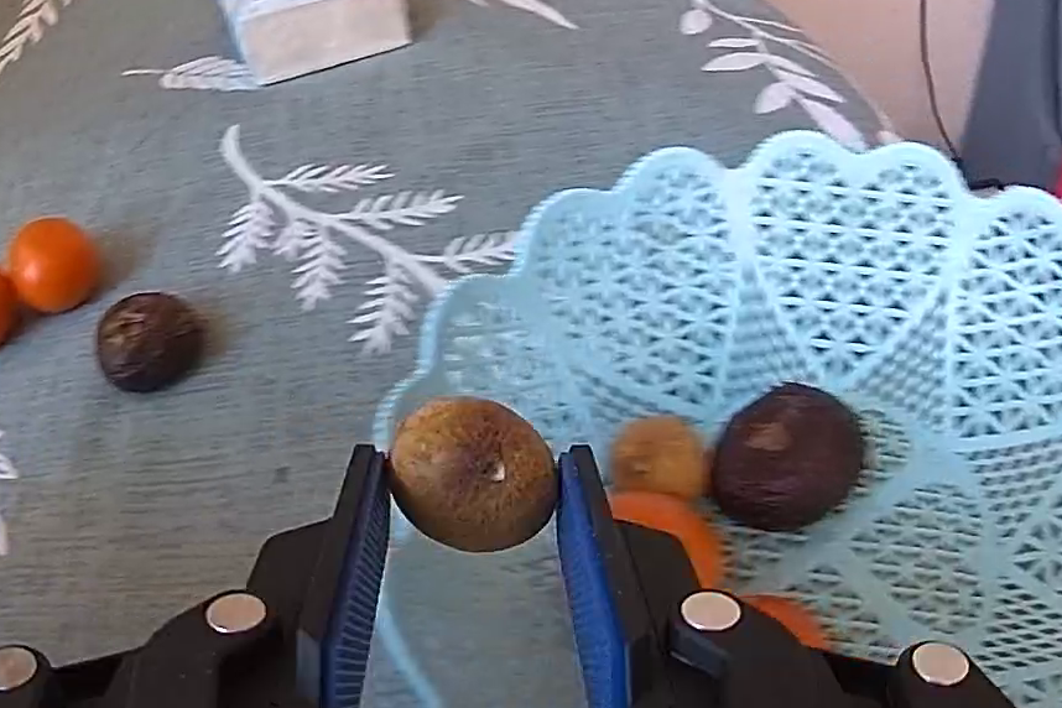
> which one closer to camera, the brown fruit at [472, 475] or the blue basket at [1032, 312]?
the brown fruit
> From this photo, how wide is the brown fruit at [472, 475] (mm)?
25 mm
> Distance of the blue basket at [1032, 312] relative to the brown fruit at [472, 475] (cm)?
18.2 cm
